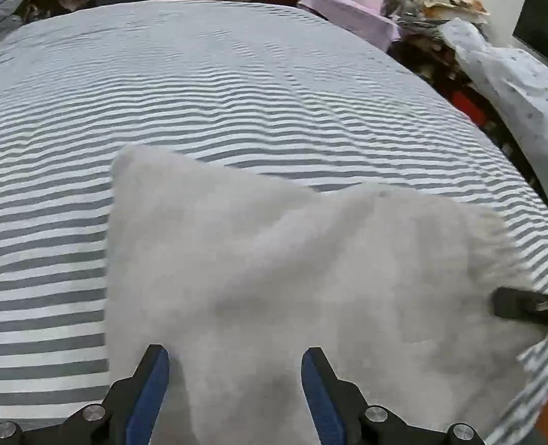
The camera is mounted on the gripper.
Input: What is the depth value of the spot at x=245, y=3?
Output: 48.1 inches
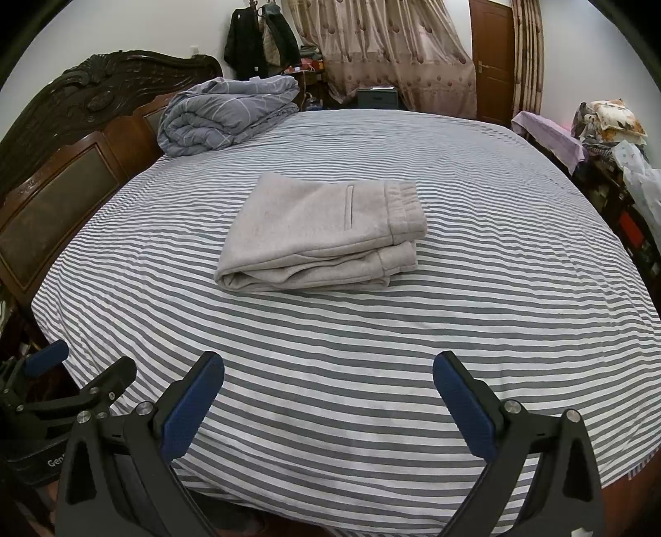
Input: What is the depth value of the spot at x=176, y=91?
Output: 42.9 inches
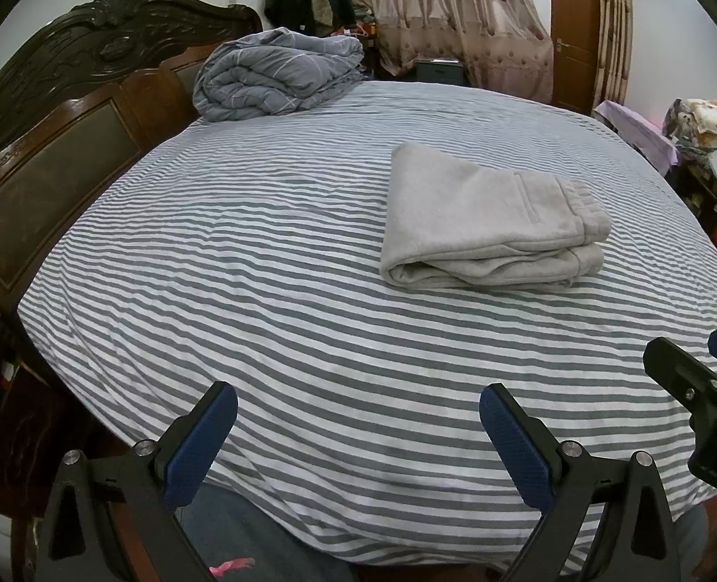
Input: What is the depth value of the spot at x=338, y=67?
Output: 40.8 inches
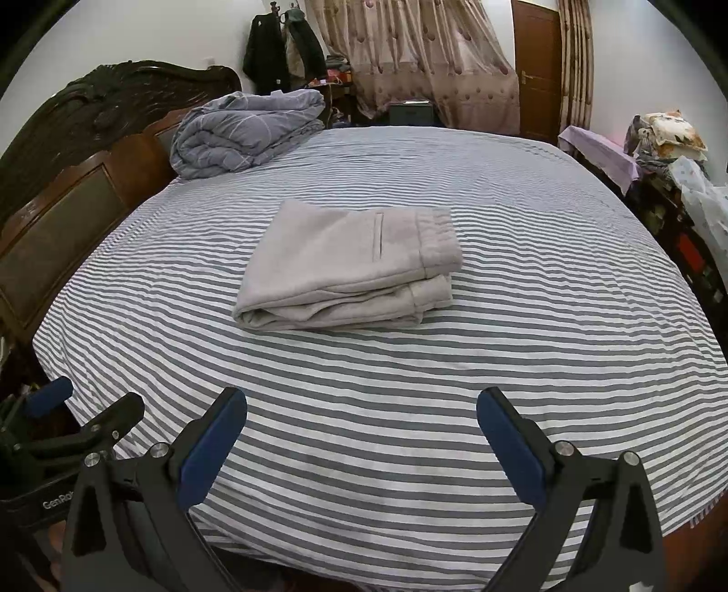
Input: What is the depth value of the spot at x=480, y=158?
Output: 35.6 inches
